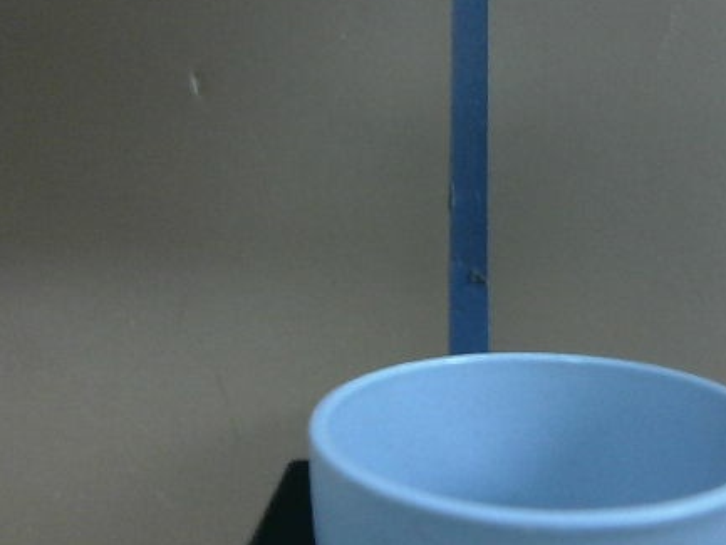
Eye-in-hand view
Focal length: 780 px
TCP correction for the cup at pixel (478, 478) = left: 1.1 cm; up: 0.4 cm
